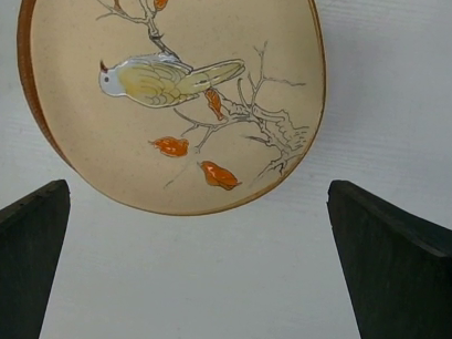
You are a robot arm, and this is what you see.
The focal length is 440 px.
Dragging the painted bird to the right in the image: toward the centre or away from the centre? Toward the centre.
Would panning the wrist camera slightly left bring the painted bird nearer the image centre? Yes.
